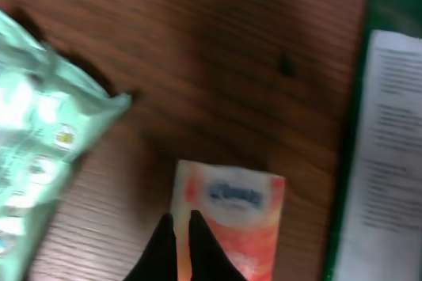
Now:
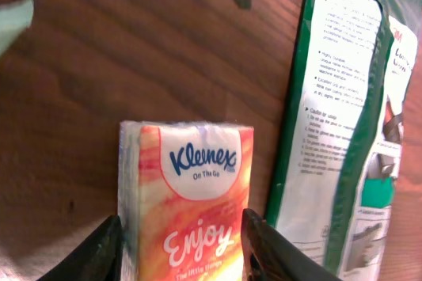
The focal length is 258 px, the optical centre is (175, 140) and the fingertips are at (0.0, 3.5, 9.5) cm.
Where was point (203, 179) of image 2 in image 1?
[233, 211]
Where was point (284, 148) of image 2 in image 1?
[342, 198]
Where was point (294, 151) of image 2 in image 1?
[354, 202]
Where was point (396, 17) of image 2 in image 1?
out of view
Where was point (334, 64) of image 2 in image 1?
[398, 116]
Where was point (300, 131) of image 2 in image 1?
[360, 182]
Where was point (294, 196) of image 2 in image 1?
[356, 250]
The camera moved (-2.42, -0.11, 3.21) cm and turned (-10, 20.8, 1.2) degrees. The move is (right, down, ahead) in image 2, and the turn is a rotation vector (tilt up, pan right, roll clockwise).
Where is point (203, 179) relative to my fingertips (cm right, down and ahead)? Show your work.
Same point in image 1: (233, 211)
Lens distortion: small
Without the rotation = (233, 211) rotated by (10, -20.8, -1.2) degrees = (139, 163)
Shift in x = 139 - 203 = -64 px
Pixels from centre = 139 - 175 = -36 px
Depth = (focal length × move right - pixels from centre × move ahead) / shift = (258 × (-2.42) - (-36) × 3.21) / (-64) = (-624.36 - (-115.56)) / (-64) = -508.8 / (-64) = 8.0 cm
Right of the camera = (x - centre x) × depth / focal length = (203 - 175) × 8.0 / 258 = 0.9 cm
Down from the camera = (y - centre y) × depth / focal length = (179 - 140) × 8.0 / 258 = 1.2 cm
Offset = (right, down, depth) - fingertips = (0.9, 1.2, 8.0) - (0.0, 3.5, 9.5) = (0.9, -2.3, -1.5) cm
Would closing now pinch that exact spot? no
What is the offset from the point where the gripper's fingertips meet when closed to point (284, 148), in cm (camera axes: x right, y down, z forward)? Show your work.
Same point in image 1: (342, 198)
Lens distortion: small
Without the rotation = (342, 198) rotated by (10, -20.8, -1.2) degrees = (229, 145)
Shift in x = 229 - 284 = -55 px
Pixels from centre = 229 - 175 = 54 px
Depth = (focal length × move right - pixels from centre × move ahead) / shift = (258 × (-2.42) - 54 × 3.21) / (-55) = (-624.36 - 173.34) / (-55) = -797.7 / (-55) = 14.5 cm
Right of the camera = (x - centre x) × depth / focal length = (284 - 175) × 14.5 / 258 = 6.1 cm
Down from the camera = (y - centre y) × depth / focal length = (148 - 140) × 14.5 / 258 = 0.4 cm
Offset = (right, down, depth) - fingertips = (6.1, 0.4, 14.5) - (0.0, 3.5, 9.5) = (6.1, -3.1, 5.0) cm
Would closing now pinch that exact spot? no
